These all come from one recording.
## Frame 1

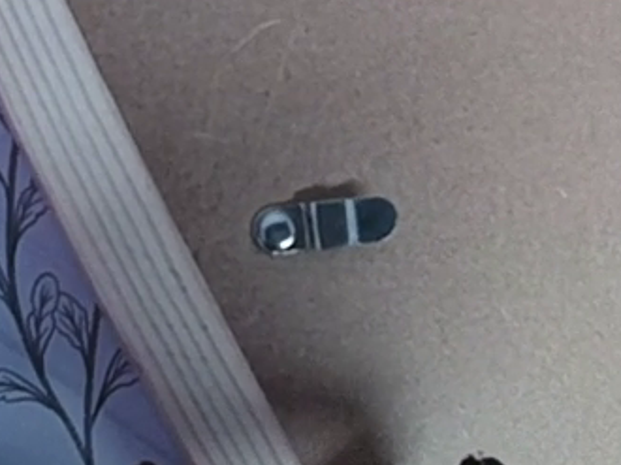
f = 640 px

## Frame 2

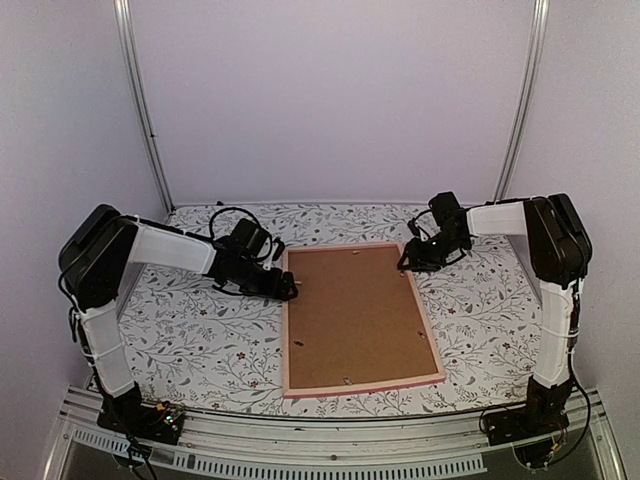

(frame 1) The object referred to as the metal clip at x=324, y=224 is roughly 0.027 meters long.
